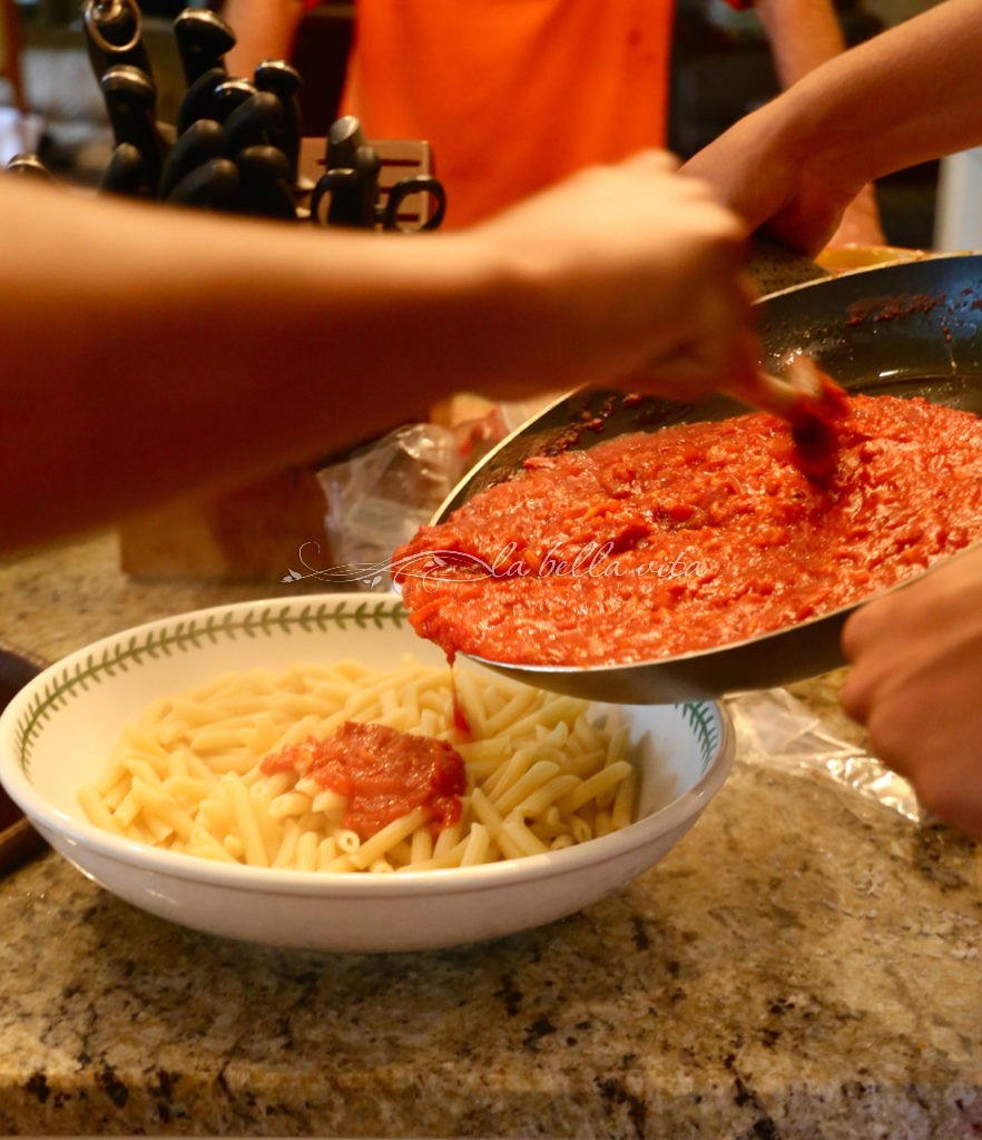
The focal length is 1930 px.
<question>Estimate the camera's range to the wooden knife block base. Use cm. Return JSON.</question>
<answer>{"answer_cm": 110.8}</answer>
